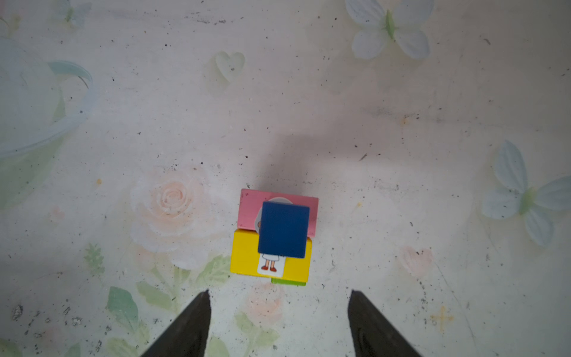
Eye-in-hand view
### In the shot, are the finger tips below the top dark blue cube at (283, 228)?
Yes.

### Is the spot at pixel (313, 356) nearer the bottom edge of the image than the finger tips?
Yes.

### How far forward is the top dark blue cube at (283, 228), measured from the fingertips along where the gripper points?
Roughly 1.4 inches.

